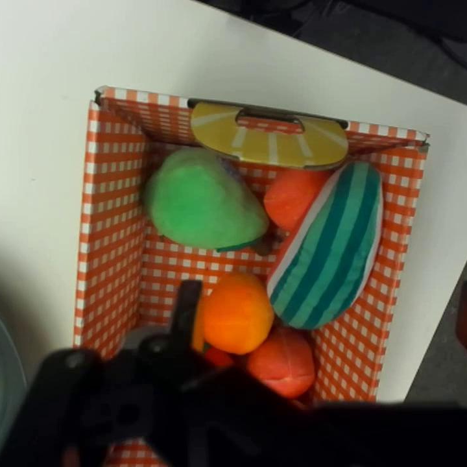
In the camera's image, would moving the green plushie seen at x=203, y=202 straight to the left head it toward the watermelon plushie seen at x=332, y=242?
No.
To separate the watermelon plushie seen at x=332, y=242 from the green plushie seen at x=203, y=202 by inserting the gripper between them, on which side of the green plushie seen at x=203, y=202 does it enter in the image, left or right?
Right.
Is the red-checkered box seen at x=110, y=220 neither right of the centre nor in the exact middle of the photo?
Yes.
